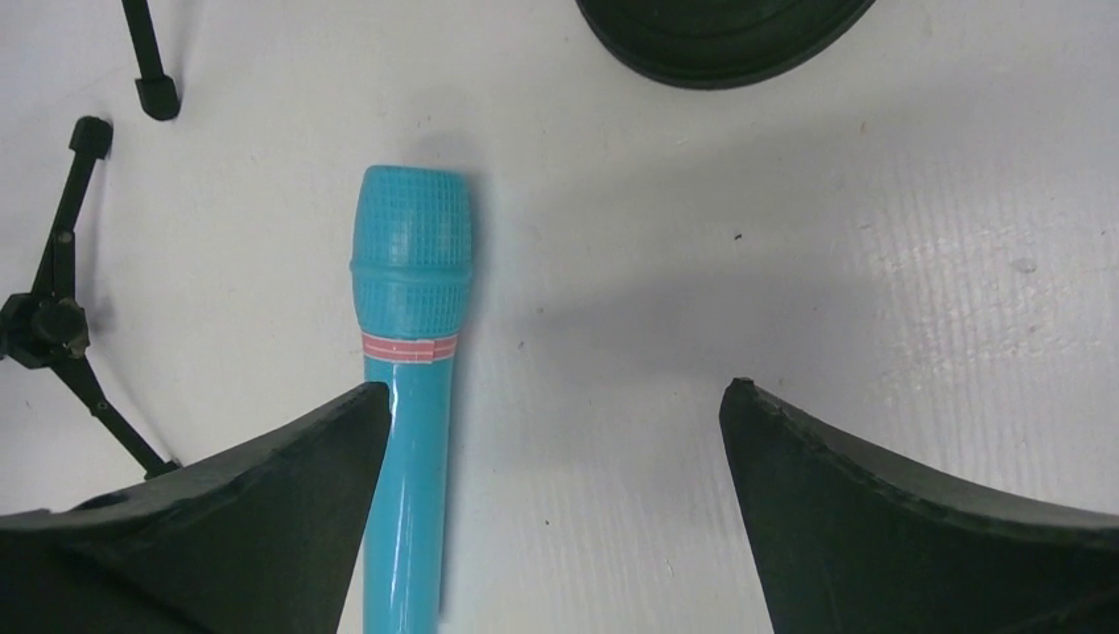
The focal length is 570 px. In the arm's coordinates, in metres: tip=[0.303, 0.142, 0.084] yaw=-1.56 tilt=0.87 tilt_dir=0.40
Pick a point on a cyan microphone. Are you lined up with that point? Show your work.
Cyan microphone: pixel (409, 264)
Where the gripper would land if lowered vertically: (632, 354)
Gap right in the image ≈ -0.070 m
Gap up in the image ≈ 0.033 m
Image right, in the arm's axes = (cos(yaw), sin(yaw)) = (cos(-1.56), sin(-1.56)) = (0.011, -1.000)
Image up, in the arm's axes = (-sin(yaw), cos(yaw)) = (1.000, 0.011)
Move = gap right × image right + gap up × image up = -0.070 × (0.011, -1.000) + 0.033 × (1.000, 0.011) = (0.032, 0.070) m
Goal = tip + move = (0.303, 0.142) + (0.032, 0.070) = (0.335, 0.212) m
Distance to move = √(0.032² + 0.070²) = 0.077 m
Lined up (within 0.02 m)? 0.077 ≥ 0.02, so no
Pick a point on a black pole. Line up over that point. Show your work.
Black pole: pixel (153, 85)
Where the gripper would land if lowered vertically: (632, 354)
Gap right in the image ≈ -0.242 m
Gap up in the image ≈ 0.123 m
Image right, in the arm's axes = (cos(yaw), sin(yaw)) = (cos(-1.56), sin(-1.56)) = (0.011, -1.000)
Image up, in the arm's axes = (-sin(yaw), cos(yaw)) = (1.000, 0.011)
Move = gap right × image right + gap up × image up = -0.242 × (0.011, -1.000) + 0.123 × (1.000, 0.011) = (0.120, 0.243) m
Goal = tip + move = (0.303, 0.142) + (0.120, 0.243) = (0.423, 0.385) m
Distance to move = √(0.120² + 0.243²) = 0.271 m
Lined up already (within 0.02 m)? 0.271 ≥ 0.02, so no
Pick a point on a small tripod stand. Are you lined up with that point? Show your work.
Small tripod stand: pixel (44, 329)
Where the gripper would land if lowered vertically: (632, 354)
Gap right in the image ≈ -0.317 m
Gap up in the image ≈ -0.001 m
Image right, in the arm's axes = (cos(yaw), sin(yaw)) = (cos(-1.56), sin(-1.56)) = (0.011, -1.000)
Image up, in the arm's axes = (-sin(yaw), cos(yaw)) = (1.000, 0.011)
Move = gap right × image right + gap up × image up = -0.317 × (0.011, -1.000) + (-0.001) × (1.000, 0.011) = (-0.004, 0.317) m
Goal = tip + move = (0.303, 0.142) + (-0.004, 0.317) = (0.299, 0.459) m
Distance to move = √((-0.004)² + 0.317²) = 0.317 m
Lined up (within 0.02 m)? 0.317 ≥ 0.02, so no
